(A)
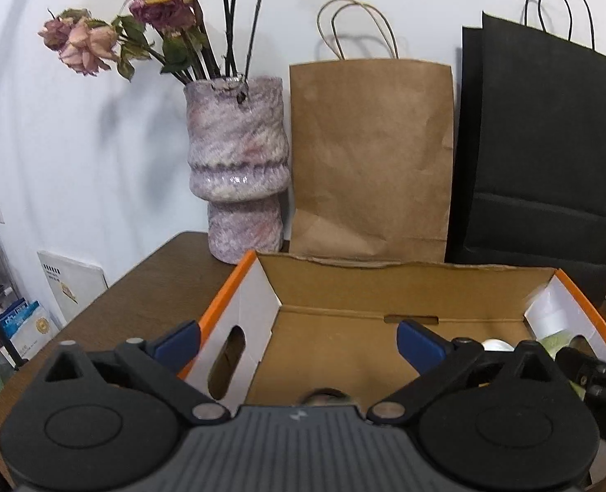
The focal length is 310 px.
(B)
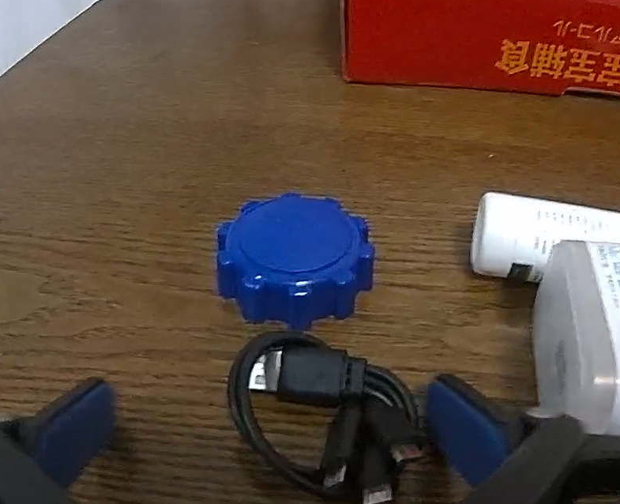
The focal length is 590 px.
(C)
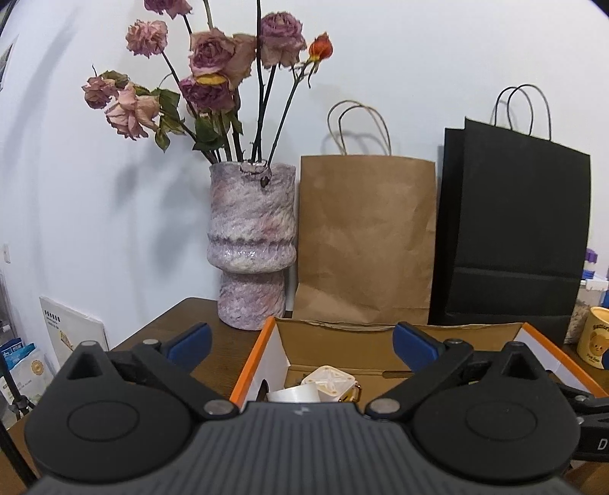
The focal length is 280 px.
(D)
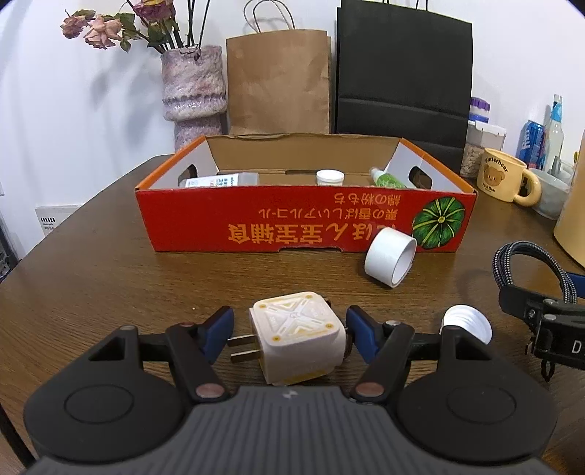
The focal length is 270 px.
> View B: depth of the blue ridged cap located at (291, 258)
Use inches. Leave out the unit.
7.1
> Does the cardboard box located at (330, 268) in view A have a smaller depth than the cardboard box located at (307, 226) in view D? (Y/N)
N
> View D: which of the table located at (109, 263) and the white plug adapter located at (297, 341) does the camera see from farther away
table
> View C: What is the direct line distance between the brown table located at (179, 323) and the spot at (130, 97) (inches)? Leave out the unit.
12.9
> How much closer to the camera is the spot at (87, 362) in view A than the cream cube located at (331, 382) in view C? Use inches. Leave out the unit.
6.9
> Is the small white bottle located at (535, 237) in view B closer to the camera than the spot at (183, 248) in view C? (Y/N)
Y
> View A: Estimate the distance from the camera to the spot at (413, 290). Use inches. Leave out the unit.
10.9
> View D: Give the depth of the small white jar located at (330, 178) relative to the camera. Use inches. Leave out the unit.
14.7
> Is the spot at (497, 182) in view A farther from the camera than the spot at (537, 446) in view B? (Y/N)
Y
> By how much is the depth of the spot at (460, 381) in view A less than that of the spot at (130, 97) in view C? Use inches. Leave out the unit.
7.0
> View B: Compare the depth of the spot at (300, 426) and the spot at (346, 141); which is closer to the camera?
spot at (300, 426)
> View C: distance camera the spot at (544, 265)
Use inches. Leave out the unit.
11.6
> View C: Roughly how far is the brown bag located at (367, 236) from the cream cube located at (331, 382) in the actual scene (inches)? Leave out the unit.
8.3
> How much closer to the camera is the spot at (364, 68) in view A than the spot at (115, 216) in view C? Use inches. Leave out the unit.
9.3
